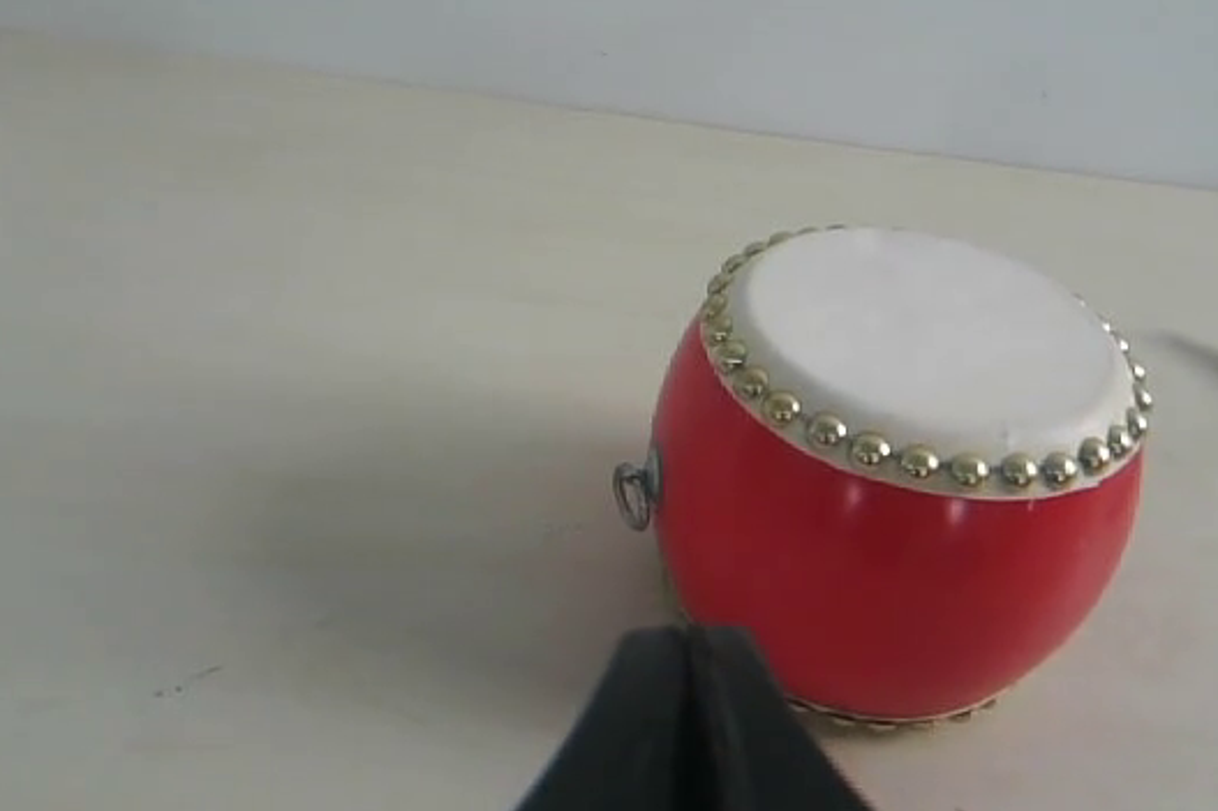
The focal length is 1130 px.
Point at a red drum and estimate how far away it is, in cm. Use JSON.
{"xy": [886, 484], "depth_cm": 26.9}
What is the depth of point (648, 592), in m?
0.359
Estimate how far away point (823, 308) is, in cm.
30.7
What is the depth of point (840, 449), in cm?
27.2
